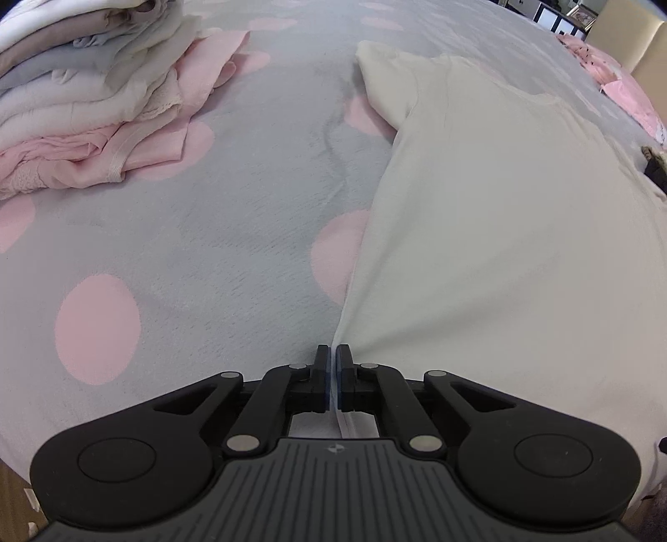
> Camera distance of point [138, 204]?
The depth is 7.2 in.
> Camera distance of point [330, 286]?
The depth is 7.0 in.
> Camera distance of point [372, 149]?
The depth is 8.9 in.
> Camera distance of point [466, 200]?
The depth is 8.6 in.
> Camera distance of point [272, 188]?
The depth is 7.9 in.
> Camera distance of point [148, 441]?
The depth is 2.1 in.
